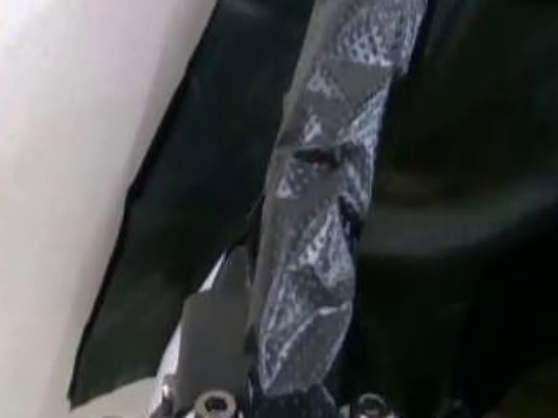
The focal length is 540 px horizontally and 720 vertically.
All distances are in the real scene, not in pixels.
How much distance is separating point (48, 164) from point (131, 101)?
0.060 m

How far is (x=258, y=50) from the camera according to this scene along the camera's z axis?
0.918ft

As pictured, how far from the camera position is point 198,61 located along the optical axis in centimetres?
27.0

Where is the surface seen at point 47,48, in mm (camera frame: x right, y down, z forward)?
(-133, -69, 300)

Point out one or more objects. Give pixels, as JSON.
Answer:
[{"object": "bag", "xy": [326, 180]}]

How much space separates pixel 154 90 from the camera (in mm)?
332

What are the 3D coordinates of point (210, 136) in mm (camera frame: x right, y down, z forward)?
(-37, -29, 288)

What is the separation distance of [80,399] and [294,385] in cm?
26.9

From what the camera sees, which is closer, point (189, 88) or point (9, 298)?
point (189, 88)

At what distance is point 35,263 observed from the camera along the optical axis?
13.51 inches

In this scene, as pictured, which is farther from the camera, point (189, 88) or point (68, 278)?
point (68, 278)

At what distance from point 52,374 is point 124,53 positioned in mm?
190

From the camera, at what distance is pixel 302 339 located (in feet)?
0.302

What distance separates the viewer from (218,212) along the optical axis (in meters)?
0.314

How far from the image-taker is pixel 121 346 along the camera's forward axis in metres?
0.319

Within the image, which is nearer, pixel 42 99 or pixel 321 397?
pixel 321 397

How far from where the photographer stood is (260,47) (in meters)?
0.280

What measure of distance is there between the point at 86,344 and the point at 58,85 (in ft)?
0.382
